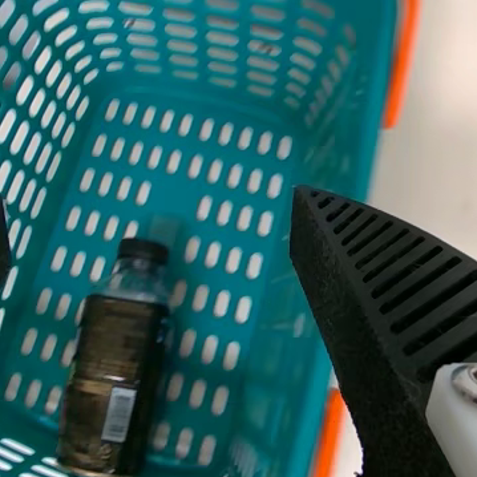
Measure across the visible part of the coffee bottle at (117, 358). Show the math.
Actual size ≈ 6.0 cm
Edge pixels: (77, 350), (161, 367)
Size in the image = √((161 − 77)² + (367 − 350)²) = 86 px
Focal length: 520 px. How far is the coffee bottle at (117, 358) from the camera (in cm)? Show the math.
Depth = focal length × actual size / size in the image = 520 × 6.0 / 86 = 36.3 cm
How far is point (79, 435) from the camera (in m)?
0.348
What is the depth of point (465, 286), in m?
0.093
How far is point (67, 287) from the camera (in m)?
0.456
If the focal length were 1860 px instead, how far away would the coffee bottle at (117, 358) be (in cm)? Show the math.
Depth = focal length × actual size / size in the image = 1860 × 6.0 / 86 = 129.8 cm
